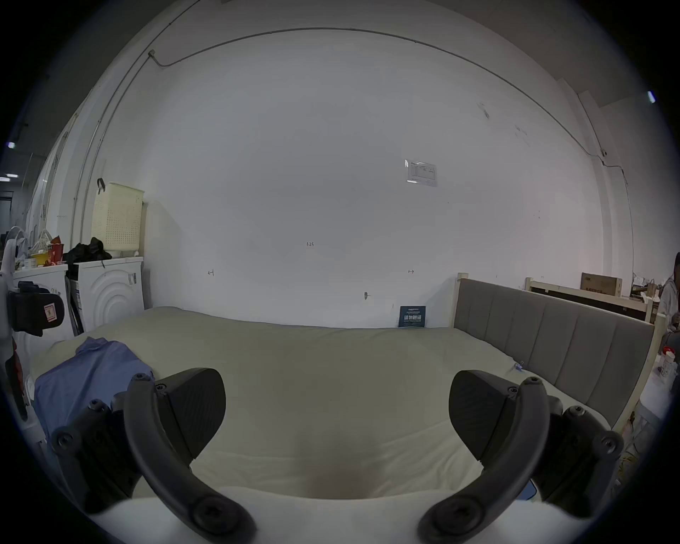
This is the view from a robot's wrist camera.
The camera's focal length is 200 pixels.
Now determine: the spot at pixel (390, 331) or the spot at pixel (255, 374), which is farther from the camera? Reply in plain English. Answer: The more distant is the spot at pixel (390, 331).
The spot at pixel (220, 292) vs the spot at pixel (420, 405): is the first one farther from the camera? Yes or no? Answer: yes
Does the gap between the lens and the spot at pixel (169, 219) exceed 30 in? Yes or no? Answer: yes
Judging from the image, how far is the spot at pixel (480, 178) from the spot at pixel (220, 292) in inches? Reply in plain English. Answer: It comes to 77.7 in.
Tell me the distance between the spot at pixel (420, 405) and the spot at pixel (169, 219). (in inches) Reply in plain English. Answer: About 68.4 in, straight-line.
the camera and the spot at pixel (480, 178) more than 30 in apart? Yes or no? Answer: yes
What's the range from the camera to the spot at pixel (501, 165) in inches? Reply in plain English. Answer: Roughly 45.2 in from the viewpoint.
